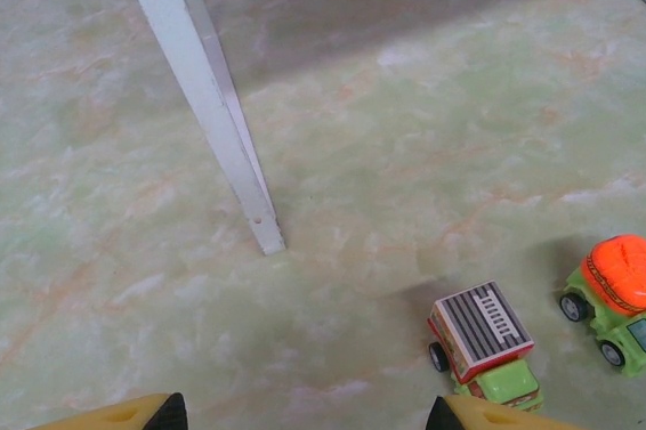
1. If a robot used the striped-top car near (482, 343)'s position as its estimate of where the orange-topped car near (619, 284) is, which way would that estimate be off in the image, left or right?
left
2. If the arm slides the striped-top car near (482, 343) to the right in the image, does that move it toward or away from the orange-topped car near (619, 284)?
toward
